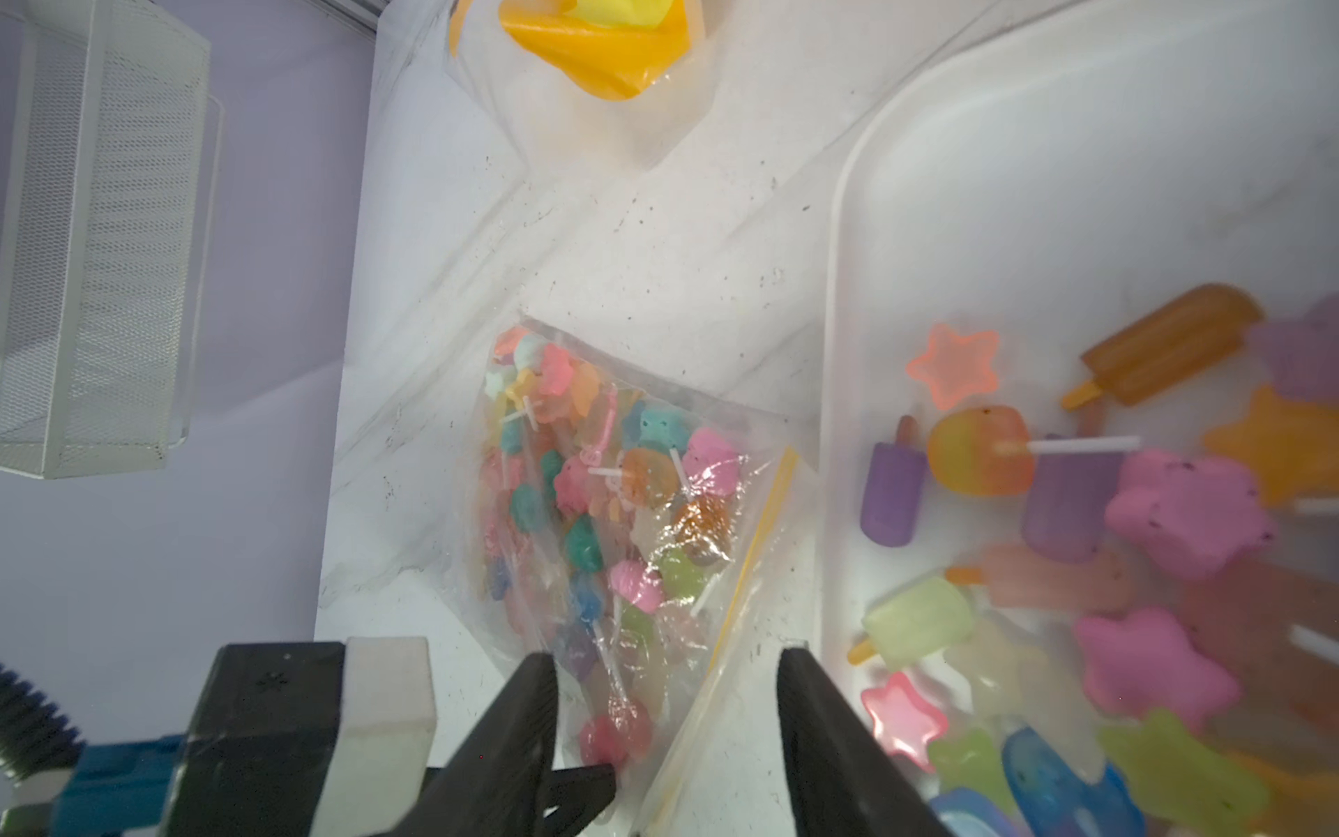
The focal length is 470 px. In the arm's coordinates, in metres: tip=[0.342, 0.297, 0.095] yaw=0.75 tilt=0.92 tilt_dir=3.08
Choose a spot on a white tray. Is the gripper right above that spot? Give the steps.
White tray: at (1104, 164)
Going straight down, the gripper lands at: (806, 614)
Offset right in the image ≈ 0.077 m
Offset up in the image ≈ 0.107 m
Image right, in the arm's axes = (cos(yaw), sin(yaw)) = (cos(0.75), sin(0.75)) = (0.732, 0.682)
Image up, in the arm's axes = (-sin(yaw), cos(yaw)) = (-0.682, 0.732)
Move = offset right × image right + offset up × image up = 0.077 × (0.732, 0.682) + 0.107 × (-0.682, 0.732) = (-0.017, 0.131) m
Goal = tip + move = (0.342, 0.297) + (-0.017, 0.131) = (0.325, 0.428) m
Distance to move = √((-0.017)² + 0.131²) = 0.132 m
Lined up (within 0.02 m)? 0.132 ≥ 0.02, so no
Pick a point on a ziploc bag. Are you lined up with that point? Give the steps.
Ziploc bag: at (644, 489)
Going straight down, the gripper lands at: (806, 614)
Offset right in the image ≈ -0.071 m
Offset up in the image ≈ 0.034 m
Image right, in the arm's axes = (cos(yaw), sin(yaw)) = (cos(0.75), sin(0.75)) = (0.732, 0.682)
Image up, in the arm's axes = (-sin(yaw), cos(yaw)) = (-0.682, 0.732)
Move = offset right × image right + offset up × image up = -0.071 × (0.732, 0.682) + 0.034 × (-0.682, 0.732) = (-0.075, -0.024) m
Goal = tip + move = (0.342, 0.297) + (-0.075, -0.024) = (0.267, 0.273) m
Distance to move = √((-0.075)² + (-0.024)²) = 0.079 m
Lined up (within 0.02 m)? 0.079 ≥ 0.02, so no
